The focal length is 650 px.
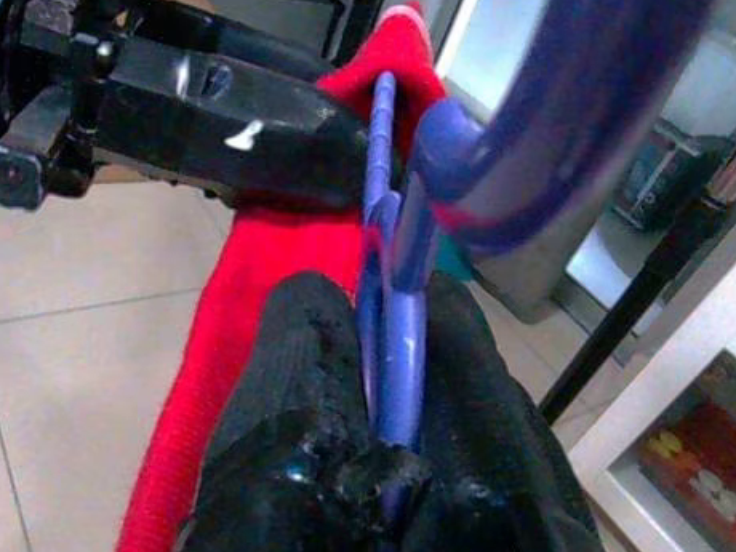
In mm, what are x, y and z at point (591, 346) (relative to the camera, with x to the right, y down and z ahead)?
(198, 62, 586)

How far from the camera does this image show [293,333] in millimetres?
69

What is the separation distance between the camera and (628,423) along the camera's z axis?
39.49 inches

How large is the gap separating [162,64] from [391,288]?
0.282 ft

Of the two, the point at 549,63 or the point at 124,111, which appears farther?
the point at 124,111

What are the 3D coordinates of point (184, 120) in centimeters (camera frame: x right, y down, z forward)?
(-3.8, -3.3, 13.0)

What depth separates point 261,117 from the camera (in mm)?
130

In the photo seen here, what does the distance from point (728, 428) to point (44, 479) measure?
3.345ft

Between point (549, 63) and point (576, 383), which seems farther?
point (576, 383)

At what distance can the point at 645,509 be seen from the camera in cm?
102.4

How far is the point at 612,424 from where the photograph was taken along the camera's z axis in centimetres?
101.8

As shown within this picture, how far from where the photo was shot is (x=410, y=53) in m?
0.134

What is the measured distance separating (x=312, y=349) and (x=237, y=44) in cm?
12.1

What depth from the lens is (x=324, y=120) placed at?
0.435 ft

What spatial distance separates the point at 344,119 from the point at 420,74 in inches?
0.71

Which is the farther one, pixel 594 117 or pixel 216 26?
pixel 216 26

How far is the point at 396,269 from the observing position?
0.072 m

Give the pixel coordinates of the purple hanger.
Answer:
(400,357)
